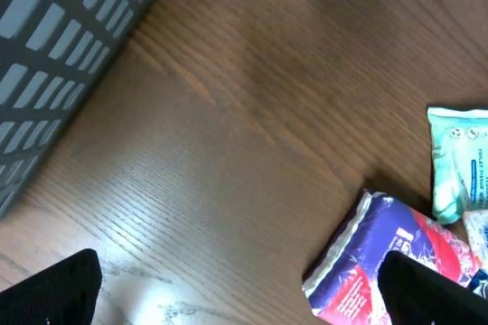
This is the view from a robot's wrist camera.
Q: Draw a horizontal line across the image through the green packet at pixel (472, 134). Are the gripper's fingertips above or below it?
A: Below.
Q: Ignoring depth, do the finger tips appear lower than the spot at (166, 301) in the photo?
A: Nope.
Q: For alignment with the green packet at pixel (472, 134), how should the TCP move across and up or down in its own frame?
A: Right: 0.235 metres, down: 0.030 metres.
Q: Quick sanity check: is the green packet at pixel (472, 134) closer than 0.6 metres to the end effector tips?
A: Yep.
